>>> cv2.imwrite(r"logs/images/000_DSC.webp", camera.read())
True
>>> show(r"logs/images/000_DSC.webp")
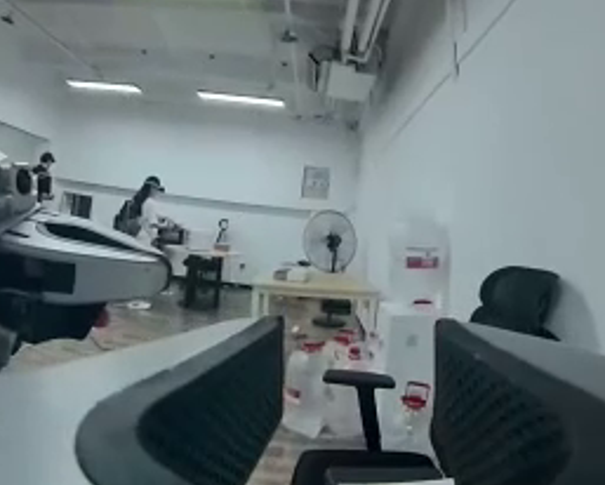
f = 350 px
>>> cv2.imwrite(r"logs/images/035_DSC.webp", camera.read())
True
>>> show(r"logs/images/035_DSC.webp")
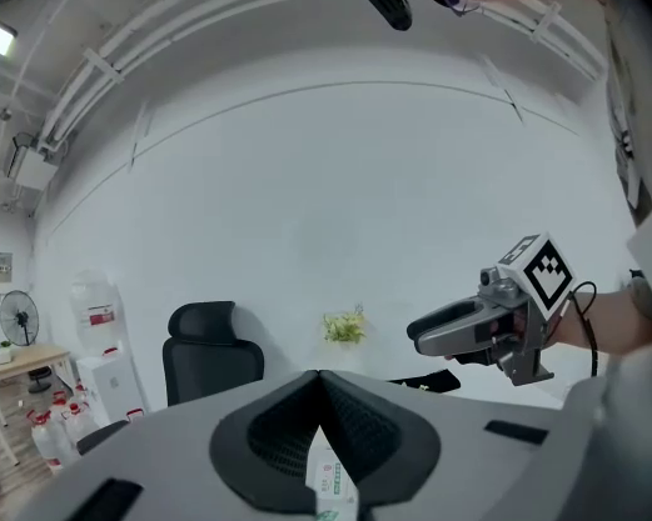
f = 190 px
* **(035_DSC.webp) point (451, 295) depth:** 0.7m.
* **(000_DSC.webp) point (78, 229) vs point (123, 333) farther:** Point (123, 333).
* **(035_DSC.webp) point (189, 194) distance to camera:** 0.8m.
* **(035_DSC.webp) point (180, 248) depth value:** 0.8m.
